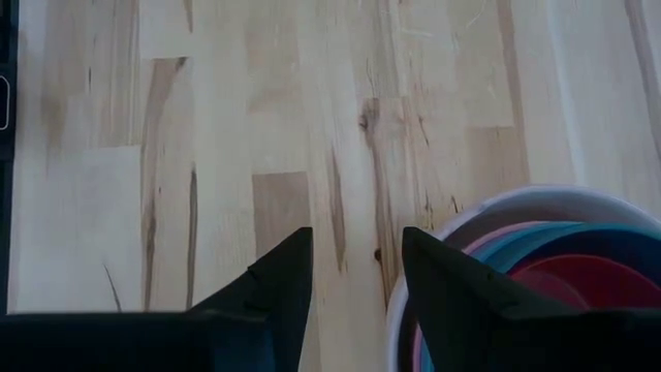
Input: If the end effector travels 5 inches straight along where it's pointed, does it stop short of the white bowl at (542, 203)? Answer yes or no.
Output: No.
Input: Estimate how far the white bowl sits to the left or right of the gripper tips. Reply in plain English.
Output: Maybe 4.3 inches right.
